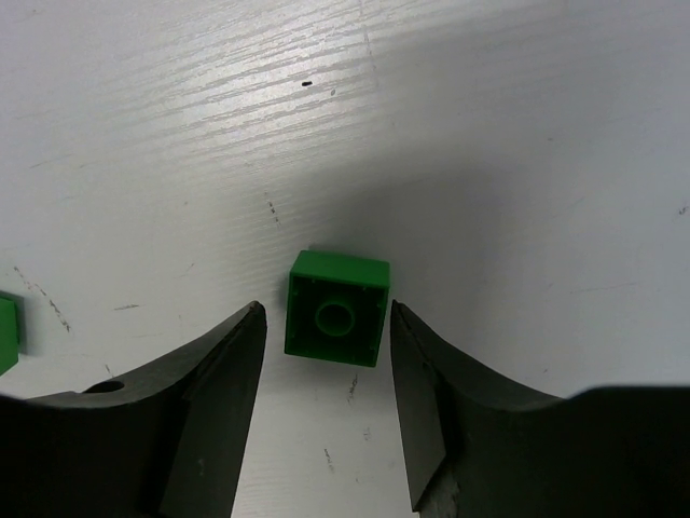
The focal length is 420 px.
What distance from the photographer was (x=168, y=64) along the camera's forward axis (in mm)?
133

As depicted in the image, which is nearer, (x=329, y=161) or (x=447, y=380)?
(x=447, y=380)

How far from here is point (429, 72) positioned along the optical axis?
0.13m

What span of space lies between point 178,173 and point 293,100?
48 mm

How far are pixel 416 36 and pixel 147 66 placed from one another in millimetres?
85

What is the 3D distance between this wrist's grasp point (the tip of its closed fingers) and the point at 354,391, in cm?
4.8

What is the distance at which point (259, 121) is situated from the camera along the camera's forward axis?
0.14 metres

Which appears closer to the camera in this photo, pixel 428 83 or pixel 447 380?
pixel 447 380

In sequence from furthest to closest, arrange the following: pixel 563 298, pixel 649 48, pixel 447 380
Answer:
pixel 563 298 → pixel 649 48 → pixel 447 380

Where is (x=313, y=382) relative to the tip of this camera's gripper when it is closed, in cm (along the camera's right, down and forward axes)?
(-0.7, 3.3, 2.9)

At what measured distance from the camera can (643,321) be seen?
0.15 metres

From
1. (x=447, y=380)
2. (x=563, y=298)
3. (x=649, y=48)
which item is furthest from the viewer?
(x=563, y=298)

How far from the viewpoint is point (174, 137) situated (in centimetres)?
14.2

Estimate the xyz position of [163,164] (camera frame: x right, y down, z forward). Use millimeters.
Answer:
(-63, -35, 146)

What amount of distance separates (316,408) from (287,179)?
0.10 meters

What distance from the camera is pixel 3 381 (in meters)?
0.20

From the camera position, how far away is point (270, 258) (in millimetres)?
157

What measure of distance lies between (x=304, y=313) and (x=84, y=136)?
0.321 feet

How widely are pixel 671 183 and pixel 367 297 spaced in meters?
0.10

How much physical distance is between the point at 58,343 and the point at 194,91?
12.8 centimetres

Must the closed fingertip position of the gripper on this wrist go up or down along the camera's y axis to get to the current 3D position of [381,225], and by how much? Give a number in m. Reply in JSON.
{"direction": "up", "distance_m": 0.031}

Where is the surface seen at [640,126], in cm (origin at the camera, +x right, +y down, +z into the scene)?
(9.1, -4.3, 12.8)

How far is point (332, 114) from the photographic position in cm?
13.5

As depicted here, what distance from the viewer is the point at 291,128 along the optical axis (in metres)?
0.14

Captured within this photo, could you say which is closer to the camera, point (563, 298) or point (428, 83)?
point (428, 83)

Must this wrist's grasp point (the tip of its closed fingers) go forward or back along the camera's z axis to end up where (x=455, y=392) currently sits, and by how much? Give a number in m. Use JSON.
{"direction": "back", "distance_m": 0.076}

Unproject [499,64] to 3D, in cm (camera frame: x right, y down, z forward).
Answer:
(4.6, -6.0, 12.5)
